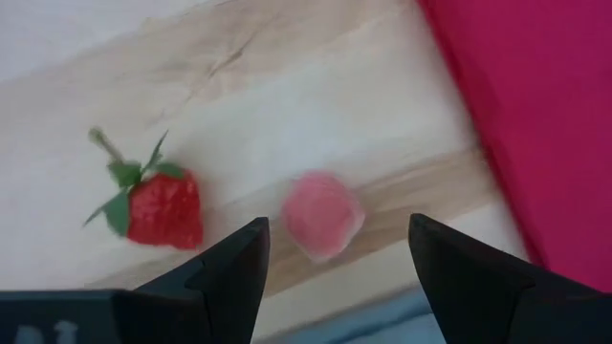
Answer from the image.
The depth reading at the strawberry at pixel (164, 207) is 110 millimetres.
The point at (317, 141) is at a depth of 141 millimetres.
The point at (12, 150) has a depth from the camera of 140 millimetres.
